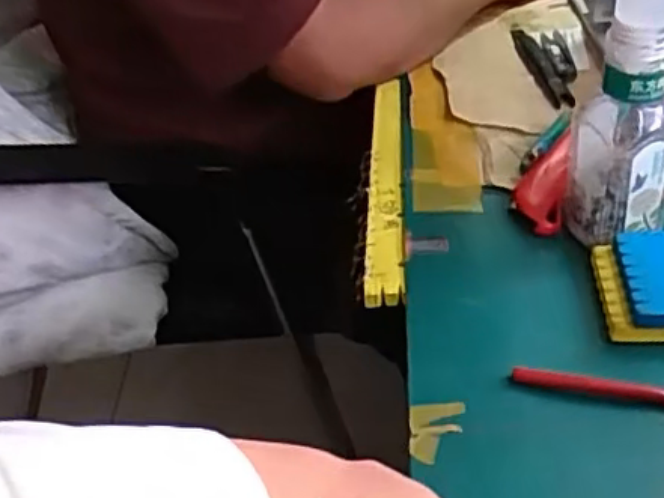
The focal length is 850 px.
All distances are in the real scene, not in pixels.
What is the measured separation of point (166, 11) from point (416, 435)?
399 mm

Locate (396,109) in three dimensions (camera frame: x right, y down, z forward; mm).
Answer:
(57, -119, 723)

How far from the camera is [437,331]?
1.642 ft

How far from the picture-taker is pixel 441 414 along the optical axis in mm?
460

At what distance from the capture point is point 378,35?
2.280ft

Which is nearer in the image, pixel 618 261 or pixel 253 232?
pixel 618 261

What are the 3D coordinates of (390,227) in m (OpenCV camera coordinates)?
(0.042, -0.014, 0.581)

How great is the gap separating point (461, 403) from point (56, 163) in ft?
1.398

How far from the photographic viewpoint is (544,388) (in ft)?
1.538

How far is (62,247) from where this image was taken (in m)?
0.755

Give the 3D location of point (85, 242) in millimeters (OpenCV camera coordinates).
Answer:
(-202, -5, 764)

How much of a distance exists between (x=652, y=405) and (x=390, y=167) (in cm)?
26.8

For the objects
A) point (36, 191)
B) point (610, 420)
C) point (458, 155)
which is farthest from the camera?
point (36, 191)

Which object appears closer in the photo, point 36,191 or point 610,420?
point 610,420

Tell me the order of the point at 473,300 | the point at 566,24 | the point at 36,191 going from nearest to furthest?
the point at 473,300 < the point at 36,191 < the point at 566,24

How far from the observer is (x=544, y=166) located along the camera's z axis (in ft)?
1.978

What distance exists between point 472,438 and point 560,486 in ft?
0.181

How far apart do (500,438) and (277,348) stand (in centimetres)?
44.3

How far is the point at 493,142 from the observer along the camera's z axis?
0.655m

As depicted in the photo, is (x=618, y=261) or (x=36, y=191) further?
(x=36, y=191)

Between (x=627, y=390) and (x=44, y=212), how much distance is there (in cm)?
49.6

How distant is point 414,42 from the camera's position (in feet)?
2.378

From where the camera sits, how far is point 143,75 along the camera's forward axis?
78.6 cm
